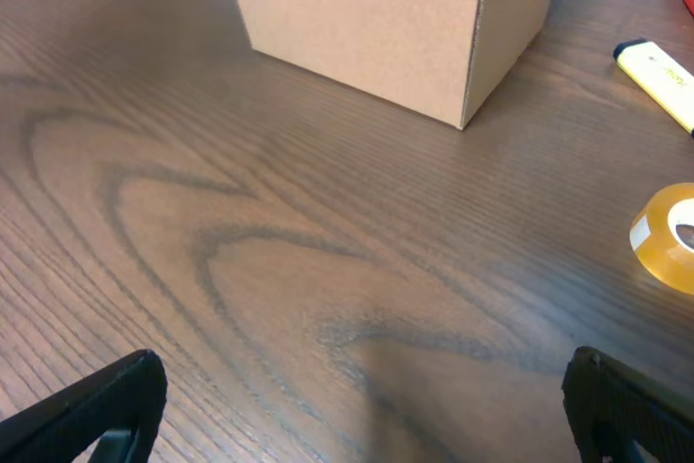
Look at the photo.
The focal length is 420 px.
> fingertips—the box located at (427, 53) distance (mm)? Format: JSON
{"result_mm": 205}
